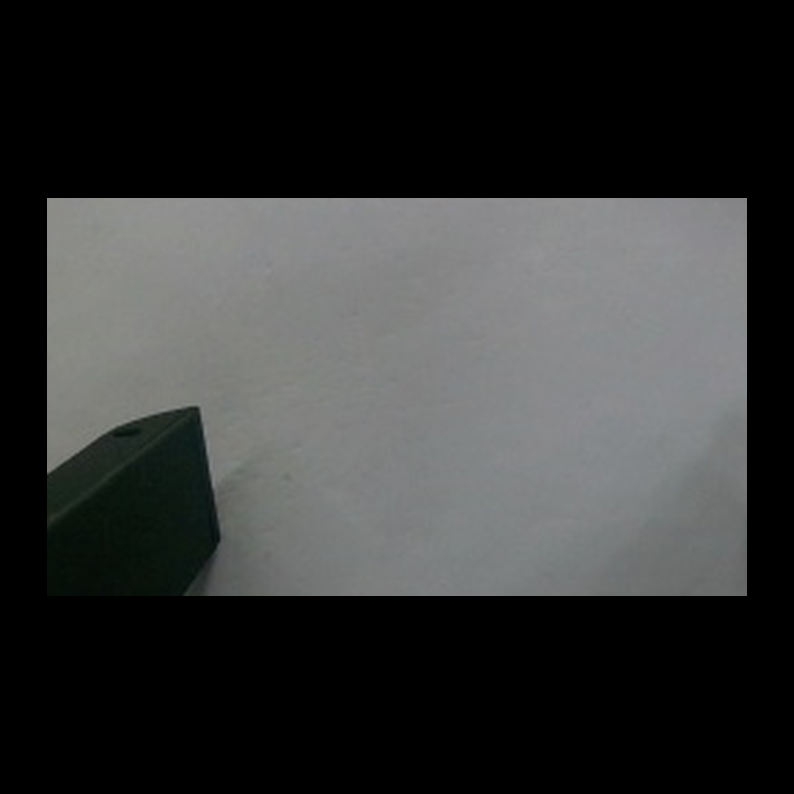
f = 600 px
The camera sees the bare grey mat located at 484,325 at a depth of 11.6 cm.
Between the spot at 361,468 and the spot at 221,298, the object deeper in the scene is the spot at 221,298.
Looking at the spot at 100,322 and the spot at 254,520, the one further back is the spot at 100,322.
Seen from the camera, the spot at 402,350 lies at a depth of 11.4 cm.
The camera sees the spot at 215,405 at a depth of 11.2 cm.
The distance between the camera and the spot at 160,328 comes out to 12.1 cm.
